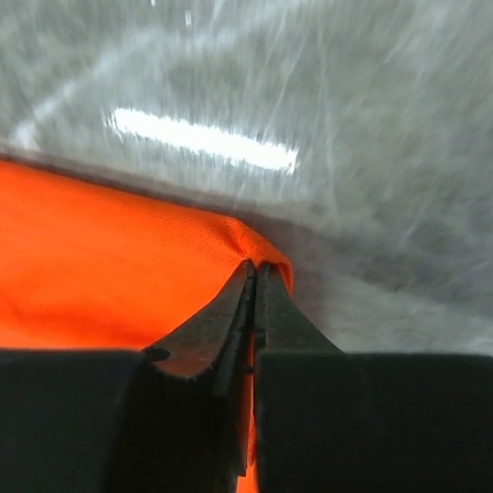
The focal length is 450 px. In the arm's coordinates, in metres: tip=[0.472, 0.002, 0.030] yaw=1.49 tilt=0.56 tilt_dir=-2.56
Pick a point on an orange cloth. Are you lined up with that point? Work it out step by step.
Orange cloth: pixel (18, 256)
Spot straight below the gripper: (270, 255)
Error right in the picture ≈ -0.125 m
Error up in the picture ≈ -0.026 m
Picture right, in the arm's axes = (cos(yaw), sin(yaw)) = (cos(1.49), sin(1.49)) = (0.081, 0.997)
Picture up, in the arm's axes = (-sin(yaw), cos(yaw)) = (-0.997, 0.081)
Move = error right × picture right + error up × picture up = -0.125 × (0.081, 0.997) + (-0.026) × (-0.997, 0.081) = (0.016, -0.127) m
Target = tip + move = (0.472, 0.002) + (0.016, -0.127) = (0.488, -0.125) m
Length of the move = √(0.016² + (-0.127)²) = 0.128 m
Lined up (within 0.02 m)? 0.128 ≥ 0.02, so no
